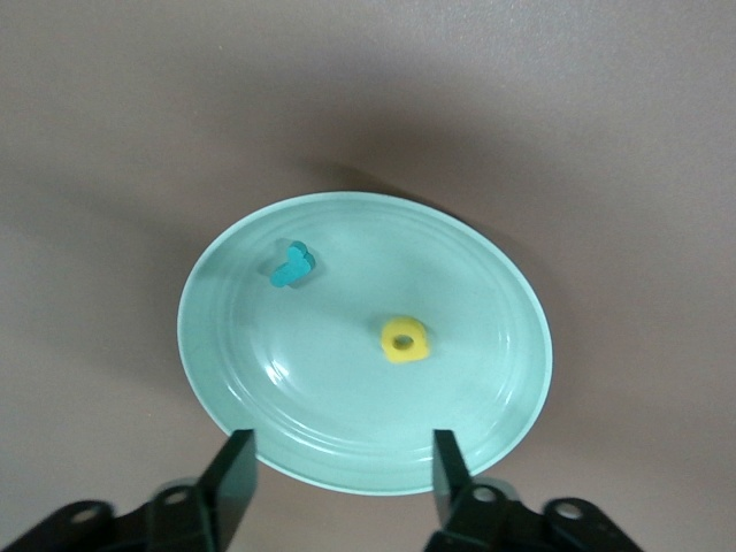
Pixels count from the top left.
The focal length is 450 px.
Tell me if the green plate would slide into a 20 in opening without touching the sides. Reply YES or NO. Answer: YES
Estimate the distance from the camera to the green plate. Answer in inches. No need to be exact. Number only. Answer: 9
